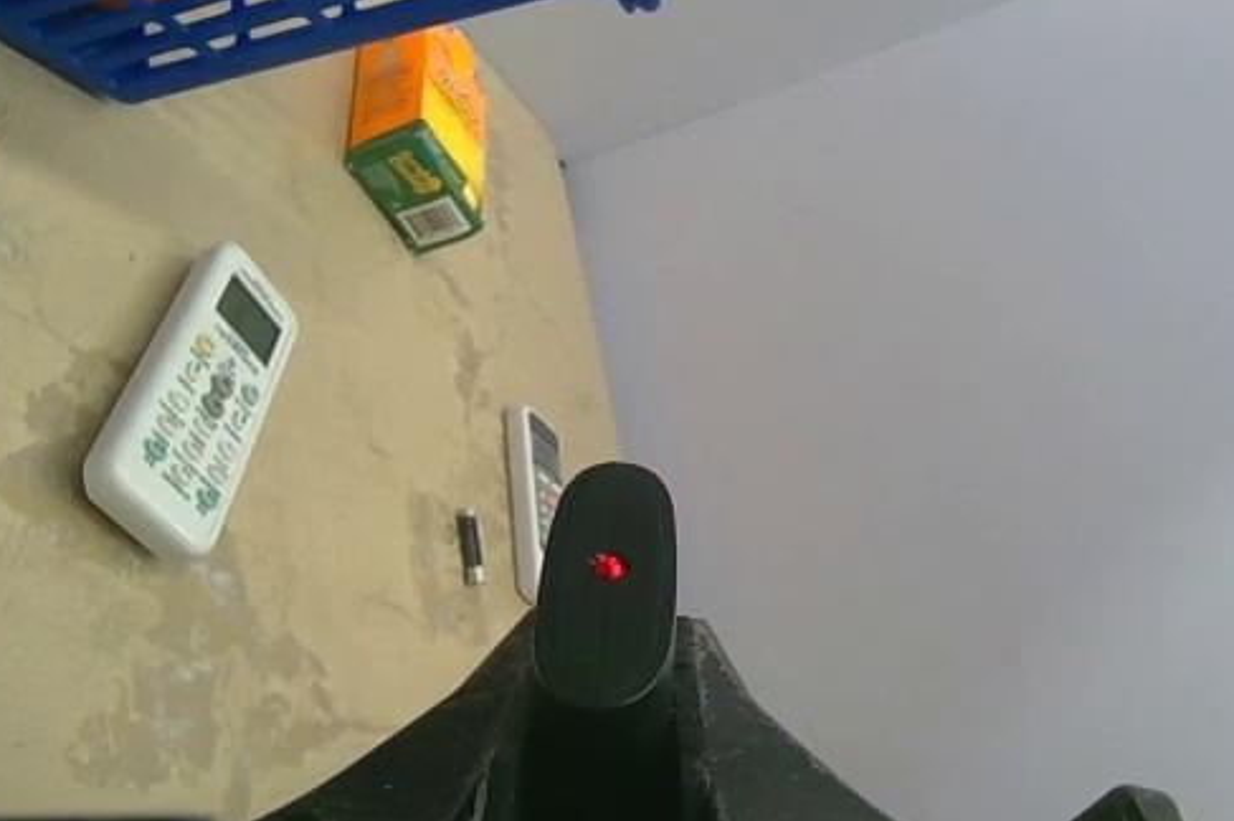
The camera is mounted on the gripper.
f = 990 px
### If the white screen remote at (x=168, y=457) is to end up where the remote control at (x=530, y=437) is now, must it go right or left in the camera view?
right

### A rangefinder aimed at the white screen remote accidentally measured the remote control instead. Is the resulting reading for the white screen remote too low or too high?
too high

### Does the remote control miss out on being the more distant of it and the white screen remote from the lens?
no

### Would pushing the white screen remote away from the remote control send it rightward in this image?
no

